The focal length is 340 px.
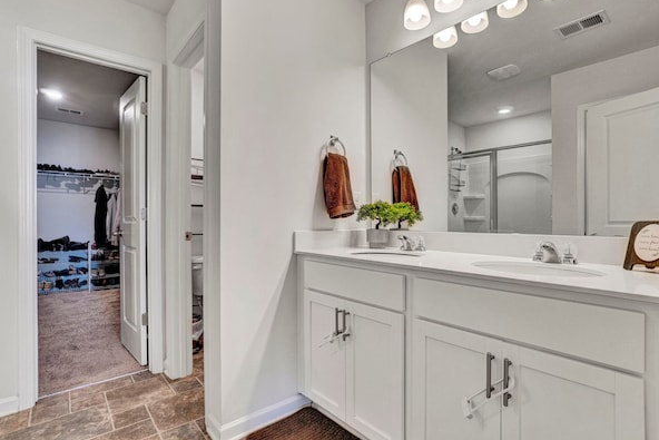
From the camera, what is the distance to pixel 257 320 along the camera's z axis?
1.72 meters

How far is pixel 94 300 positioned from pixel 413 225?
4347 millimetres

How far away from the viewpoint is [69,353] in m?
2.66

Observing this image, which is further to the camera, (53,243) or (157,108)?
(53,243)

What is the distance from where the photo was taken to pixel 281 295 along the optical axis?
1809mm

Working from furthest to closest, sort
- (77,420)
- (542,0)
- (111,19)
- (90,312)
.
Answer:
(90,312)
(111,19)
(77,420)
(542,0)

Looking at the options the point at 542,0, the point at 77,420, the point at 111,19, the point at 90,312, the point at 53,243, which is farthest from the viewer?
the point at 53,243

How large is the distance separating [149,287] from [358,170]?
5.35 feet

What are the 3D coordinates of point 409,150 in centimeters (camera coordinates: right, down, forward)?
(51, -44, 213)

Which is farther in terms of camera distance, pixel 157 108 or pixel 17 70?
pixel 157 108

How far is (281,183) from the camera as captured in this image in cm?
180

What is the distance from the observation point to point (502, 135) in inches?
64.8

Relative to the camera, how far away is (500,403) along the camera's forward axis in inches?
40.3

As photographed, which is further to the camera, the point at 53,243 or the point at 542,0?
the point at 53,243

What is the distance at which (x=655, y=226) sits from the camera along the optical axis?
1.13 metres

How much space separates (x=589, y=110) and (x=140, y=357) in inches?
118

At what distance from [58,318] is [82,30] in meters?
2.94

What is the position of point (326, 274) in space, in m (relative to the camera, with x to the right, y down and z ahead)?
(-0.01, 0.27, 1.67)

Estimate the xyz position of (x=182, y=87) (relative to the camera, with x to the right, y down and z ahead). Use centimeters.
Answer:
(-100, -90, 230)

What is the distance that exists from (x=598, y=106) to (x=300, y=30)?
150cm

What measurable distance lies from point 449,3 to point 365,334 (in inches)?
66.4

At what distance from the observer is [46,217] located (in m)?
5.06

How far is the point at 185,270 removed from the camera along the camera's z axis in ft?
7.45
